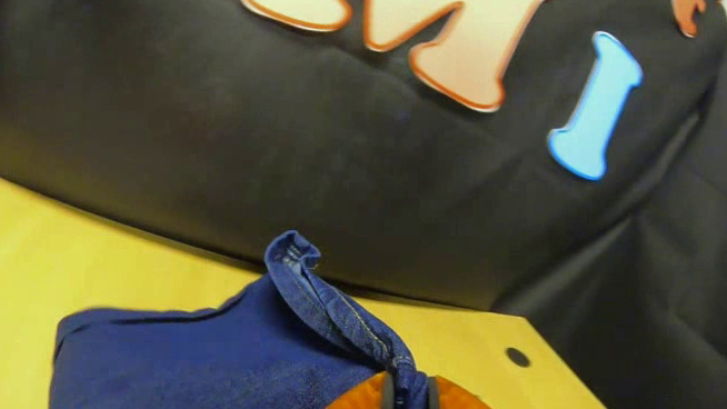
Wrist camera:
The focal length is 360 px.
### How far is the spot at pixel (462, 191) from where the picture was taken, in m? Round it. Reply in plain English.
The estimated depth of the spot at pixel (462, 191) from the camera is 0.46 m.

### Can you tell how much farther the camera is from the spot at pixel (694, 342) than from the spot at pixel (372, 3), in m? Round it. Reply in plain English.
Subtracting the depth of the spot at pixel (372, 3) from that of the spot at pixel (694, 342) gives 0.07 m.

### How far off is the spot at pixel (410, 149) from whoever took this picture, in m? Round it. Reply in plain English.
Relative to the camera, the spot at pixel (410, 149) sits at a depth of 0.42 m.

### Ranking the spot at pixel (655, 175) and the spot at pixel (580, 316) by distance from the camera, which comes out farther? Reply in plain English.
Of the spot at pixel (655, 175) and the spot at pixel (580, 316), the one sitting further away is the spot at pixel (580, 316).

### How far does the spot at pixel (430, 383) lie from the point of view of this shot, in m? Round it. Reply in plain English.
The spot at pixel (430, 383) is at a depth of 0.12 m.

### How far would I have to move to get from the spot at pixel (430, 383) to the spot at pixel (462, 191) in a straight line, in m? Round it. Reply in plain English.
Measured in 3D, the distance from the spot at pixel (430, 383) to the spot at pixel (462, 191) is 0.37 m.

